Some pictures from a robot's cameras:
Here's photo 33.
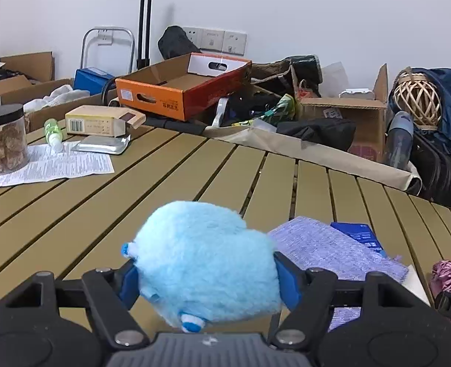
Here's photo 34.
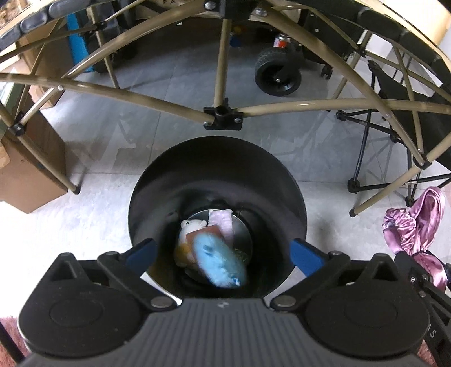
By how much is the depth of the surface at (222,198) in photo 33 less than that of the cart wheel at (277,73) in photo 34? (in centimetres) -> 26.6
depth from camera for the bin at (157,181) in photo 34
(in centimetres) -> 28.4
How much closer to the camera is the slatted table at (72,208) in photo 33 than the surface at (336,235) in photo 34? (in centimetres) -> 23.6
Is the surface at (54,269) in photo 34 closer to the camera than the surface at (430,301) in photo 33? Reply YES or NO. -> YES
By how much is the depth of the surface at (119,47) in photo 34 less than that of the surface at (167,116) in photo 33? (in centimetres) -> 44.9
